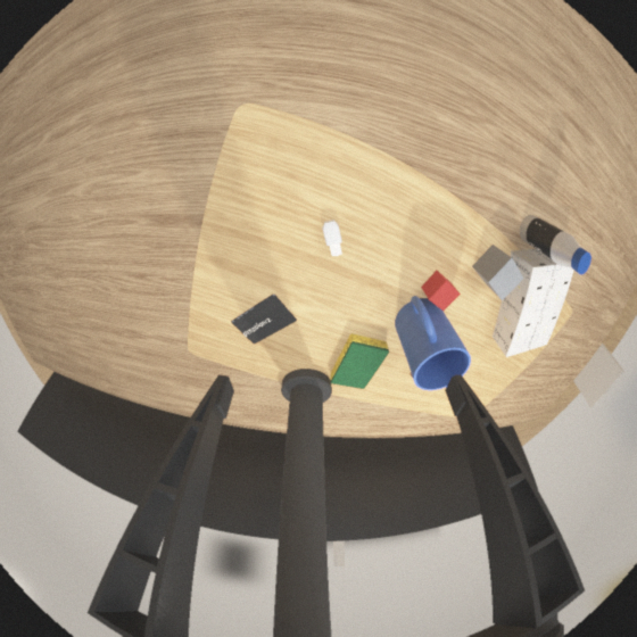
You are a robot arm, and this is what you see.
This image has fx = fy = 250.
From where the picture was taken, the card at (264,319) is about three hundred fifty millimetres away.
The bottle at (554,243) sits one hundred ninety-six millimetres from the camera.
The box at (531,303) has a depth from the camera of two hundred sixty-six millimetres.
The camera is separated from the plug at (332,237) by two hundred sixty-six millimetres.
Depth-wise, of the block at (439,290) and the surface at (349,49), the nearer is the surface at (349,49).
